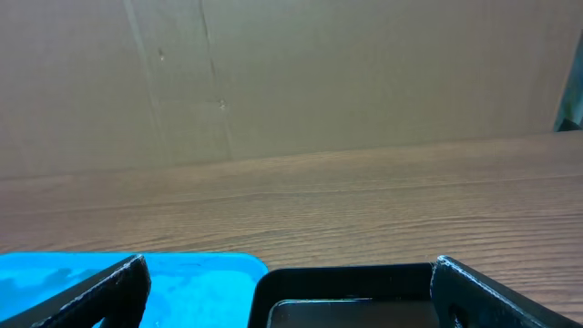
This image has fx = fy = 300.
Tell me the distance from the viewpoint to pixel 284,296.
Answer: In this image, the depth of pixel 284,296 is roughly 28.7 cm.
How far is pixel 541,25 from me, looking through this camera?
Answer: In camera coordinates, pixel 541,25 has a depth of 53.1 cm.
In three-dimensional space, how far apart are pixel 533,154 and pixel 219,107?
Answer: The distance separating pixel 533,154 and pixel 219,107 is roughly 59.4 cm.
